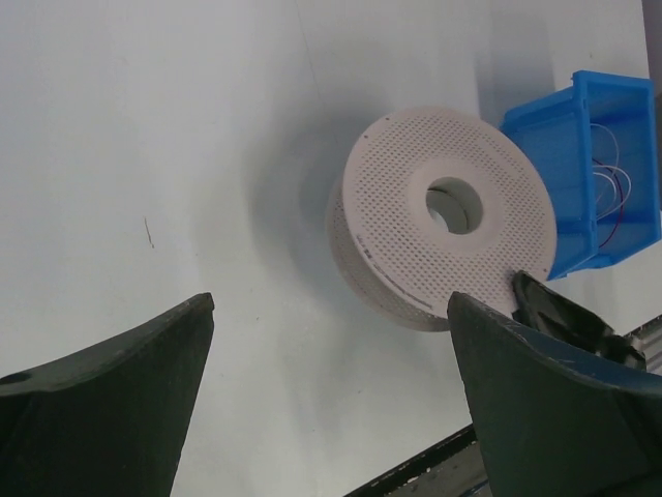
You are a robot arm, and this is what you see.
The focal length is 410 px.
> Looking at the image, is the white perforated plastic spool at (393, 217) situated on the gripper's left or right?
Right, I think.
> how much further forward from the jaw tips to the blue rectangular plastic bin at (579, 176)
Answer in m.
It's 0.27 metres.
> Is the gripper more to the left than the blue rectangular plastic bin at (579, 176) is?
Yes
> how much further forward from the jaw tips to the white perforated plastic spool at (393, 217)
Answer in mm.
It's 146 millimetres.
